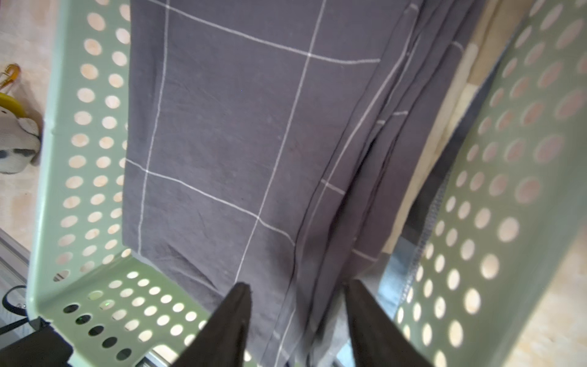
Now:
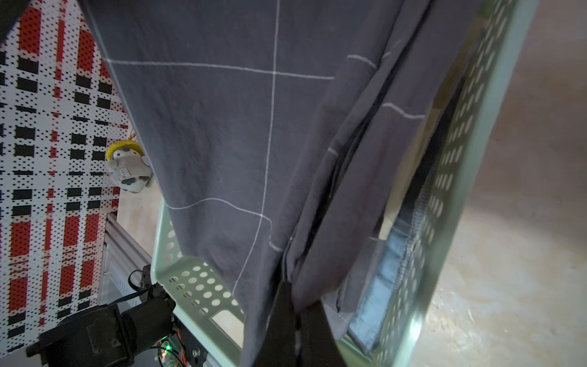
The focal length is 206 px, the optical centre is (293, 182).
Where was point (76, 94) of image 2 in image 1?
out of view
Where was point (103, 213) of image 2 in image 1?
out of view
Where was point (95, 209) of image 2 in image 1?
out of view
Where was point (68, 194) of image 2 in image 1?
out of view
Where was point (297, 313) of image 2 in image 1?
on the gripper
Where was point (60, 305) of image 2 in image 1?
out of view
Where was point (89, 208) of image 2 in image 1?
out of view
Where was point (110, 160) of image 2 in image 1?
out of view
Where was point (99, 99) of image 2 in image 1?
out of view
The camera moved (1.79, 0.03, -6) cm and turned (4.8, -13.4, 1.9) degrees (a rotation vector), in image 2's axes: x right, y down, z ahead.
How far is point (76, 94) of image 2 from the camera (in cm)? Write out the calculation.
Match in image 1: out of view, so can't triangulate
Estimated depth: about 41.6 cm
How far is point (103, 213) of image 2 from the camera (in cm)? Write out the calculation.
Match in image 1: out of view, so can't triangulate
Estimated depth: about 52.0 cm
